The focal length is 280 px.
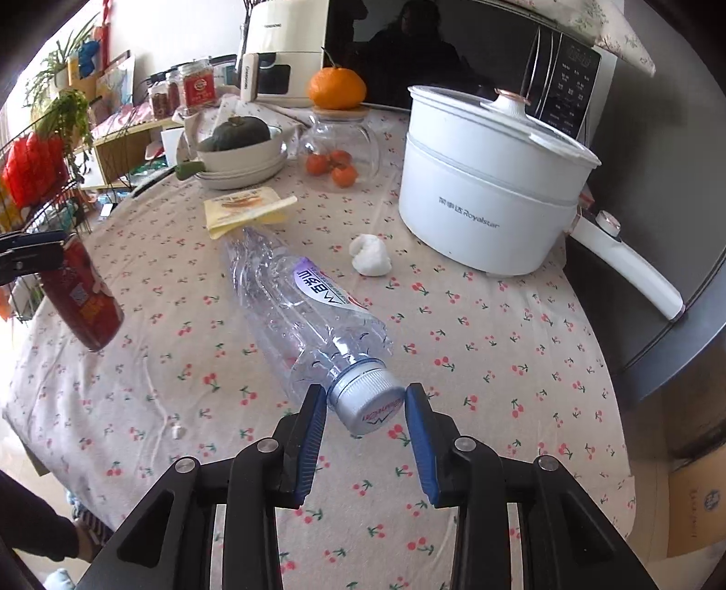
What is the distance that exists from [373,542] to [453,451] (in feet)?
0.41

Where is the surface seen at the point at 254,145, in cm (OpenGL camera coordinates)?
(-16.2, 22.7, -35.9)

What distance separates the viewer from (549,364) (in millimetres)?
229

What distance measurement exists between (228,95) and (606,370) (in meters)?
0.85

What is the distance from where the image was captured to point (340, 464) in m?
0.17

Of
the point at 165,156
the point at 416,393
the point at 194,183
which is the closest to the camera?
the point at 416,393

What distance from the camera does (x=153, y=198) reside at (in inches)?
15.10

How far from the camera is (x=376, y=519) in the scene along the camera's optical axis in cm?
13.9

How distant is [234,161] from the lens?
360 millimetres

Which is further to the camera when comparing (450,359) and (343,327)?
(450,359)

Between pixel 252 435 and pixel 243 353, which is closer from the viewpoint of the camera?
pixel 252 435

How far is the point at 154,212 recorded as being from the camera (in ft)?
1.18

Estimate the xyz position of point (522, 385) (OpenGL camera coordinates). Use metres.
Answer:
(0.142, -0.078, -0.213)

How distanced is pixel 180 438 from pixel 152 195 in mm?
447

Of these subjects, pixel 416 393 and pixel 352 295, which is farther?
pixel 352 295

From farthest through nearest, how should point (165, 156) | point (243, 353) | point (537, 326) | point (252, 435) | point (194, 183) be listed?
point (165, 156), point (194, 183), point (537, 326), point (243, 353), point (252, 435)

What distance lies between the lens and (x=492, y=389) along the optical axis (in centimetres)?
21.0

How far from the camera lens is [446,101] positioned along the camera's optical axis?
0.20 meters

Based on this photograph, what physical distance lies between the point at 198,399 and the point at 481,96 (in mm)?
549

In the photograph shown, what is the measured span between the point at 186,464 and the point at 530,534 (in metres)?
0.10

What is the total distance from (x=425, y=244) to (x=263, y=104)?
476mm

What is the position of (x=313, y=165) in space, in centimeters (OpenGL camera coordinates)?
(-8.1, 21.3, -42.5)

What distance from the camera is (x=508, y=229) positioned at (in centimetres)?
24.6
